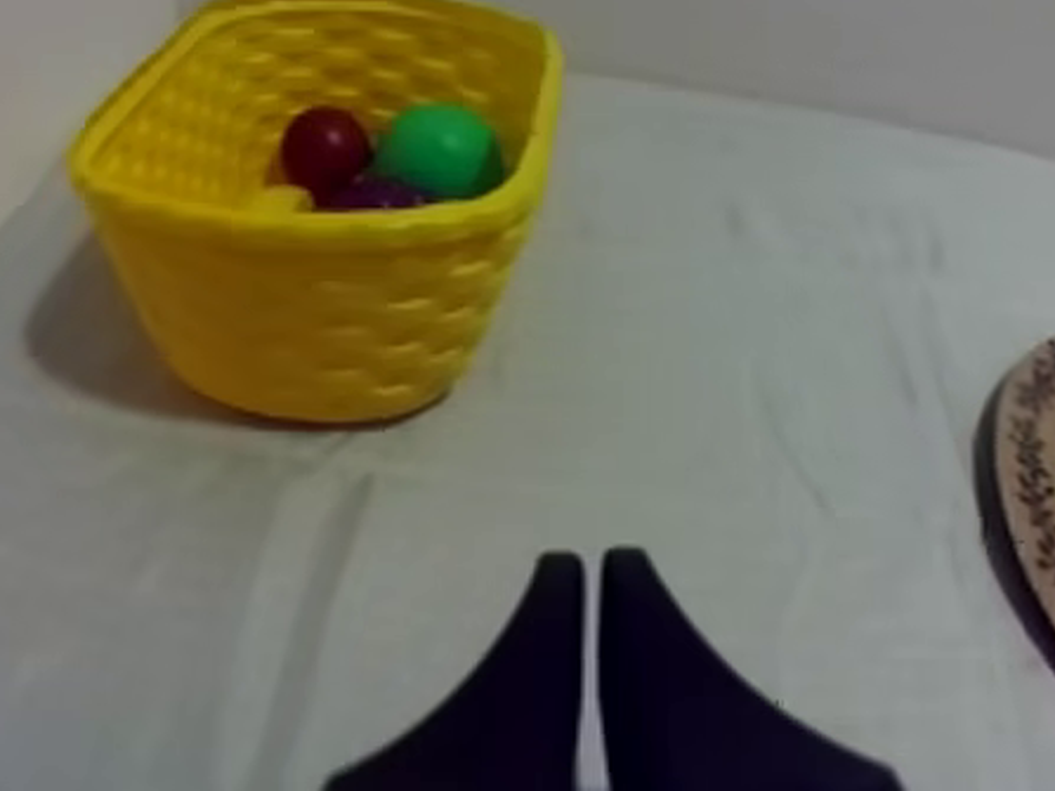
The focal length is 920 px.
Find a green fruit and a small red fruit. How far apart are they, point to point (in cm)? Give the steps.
Green fruit: pixel (437, 147), depth ≈ 41.8 cm
Small red fruit: pixel (324, 147), depth ≈ 44.6 cm
Gap in the image plane ≈ 6.4 cm
Depth gap = 44.6 − 41.8 = 2.8 cm
Total distance = √(gap in the image plane² + depth gap²) = √(6.4² + 2.8²) = 7.0 cm
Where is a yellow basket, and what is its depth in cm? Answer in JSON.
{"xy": [324, 317], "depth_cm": 30.7}
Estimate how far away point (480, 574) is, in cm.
32.1
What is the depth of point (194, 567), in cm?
30.6
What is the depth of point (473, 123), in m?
0.43
